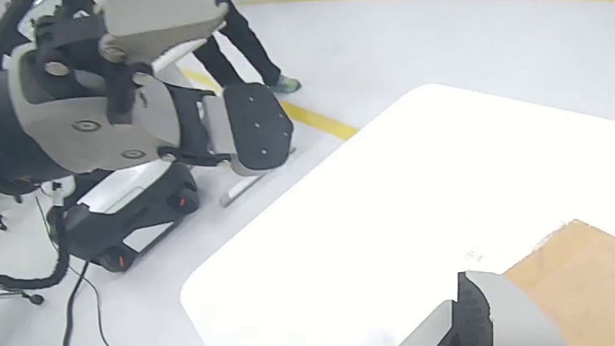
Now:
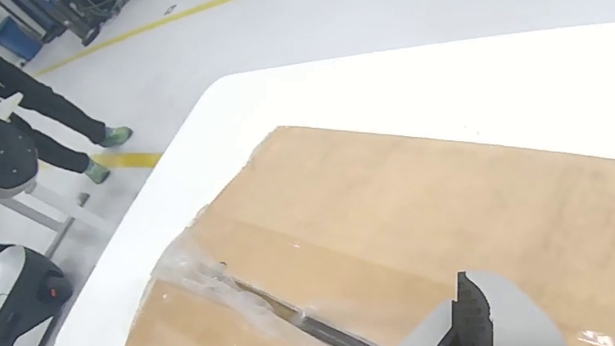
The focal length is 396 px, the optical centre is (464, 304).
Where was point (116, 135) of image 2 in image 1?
[286, 84]
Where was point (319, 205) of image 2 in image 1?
out of view
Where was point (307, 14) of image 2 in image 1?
[495, 33]
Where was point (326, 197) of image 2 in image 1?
out of view
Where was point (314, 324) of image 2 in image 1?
out of view
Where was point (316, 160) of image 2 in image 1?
out of view
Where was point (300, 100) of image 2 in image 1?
[509, 140]
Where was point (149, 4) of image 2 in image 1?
out of view
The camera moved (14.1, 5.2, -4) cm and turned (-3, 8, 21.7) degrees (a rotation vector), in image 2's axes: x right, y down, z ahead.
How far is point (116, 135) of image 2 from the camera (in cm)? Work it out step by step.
Match in image 1: (286, 84)
Lens distortion: too large to triangulate
Depth by eye: about 224.3 cm
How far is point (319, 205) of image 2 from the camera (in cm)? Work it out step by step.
Match in image 1: out of view, so can't triangulate
Depth by eye: about 22.2 cm
